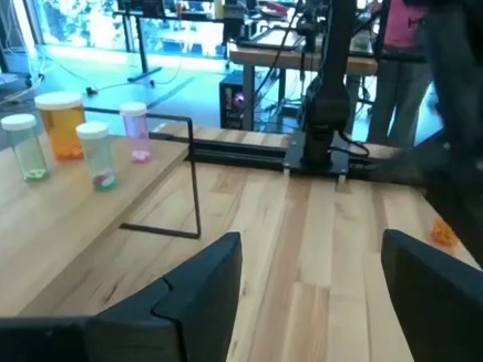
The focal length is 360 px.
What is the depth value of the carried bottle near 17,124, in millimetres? Around 327 millimetres.
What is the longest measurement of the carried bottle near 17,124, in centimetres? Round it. 7 centimetres end to end.
